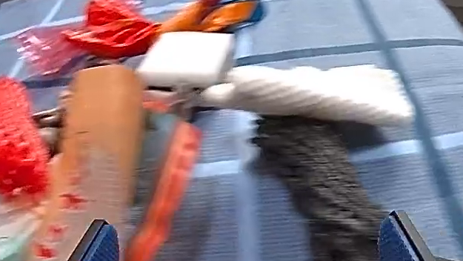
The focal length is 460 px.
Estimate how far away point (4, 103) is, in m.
0.25
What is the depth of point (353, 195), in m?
0.19
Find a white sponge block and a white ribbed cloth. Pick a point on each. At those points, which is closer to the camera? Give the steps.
White sponge block: pixel (187, 57), depth ≈ 30.4 cm
White ribbed cloth: pixel (324, 94), depth ≈ 22.7 cm
Depths: 22.7 < 30.4
Answer: white ribbed cloth
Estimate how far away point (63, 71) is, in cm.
36.5
